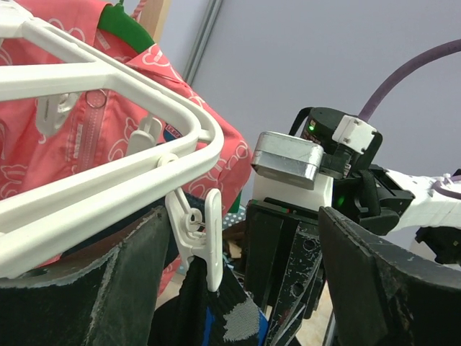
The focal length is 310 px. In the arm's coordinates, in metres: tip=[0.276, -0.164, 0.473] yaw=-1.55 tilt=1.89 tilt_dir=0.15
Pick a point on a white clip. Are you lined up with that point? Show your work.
White clip: at (200, 244)
Spot straight below the gripper: (242, 213)
Gap right in the picture ≈ -0.010 m
Gap up in the picture ≈ 0.019 m (measured in the arm's xy plane; from this camera angle, the point appears below the landing spot)
Picture right, in the arm's axes = (cos(yaw), sin(yaw)) = (cos(-1.55), sin(-1.55)) = (0.021, -1.000)
Picture up, in the arm's axes = (-sin(yaw), cos(yaw)) = (1.000, 0.021)
Move = gap right × picture right + gap up × picture up = -0.010 × (0.021, -1.000) + 0.019 × (1.000, 0.021) = (0.019, 0.010) m
Goal = tip + move = (0.276, -0.164) + (0.019, 0.010) = (0.295, -0.154) m
Length of the move = √(0.019² + 0.010²) = 0.021 m
Lined up (within 0.02 m)? 0.021 ≥ 0.02, so no
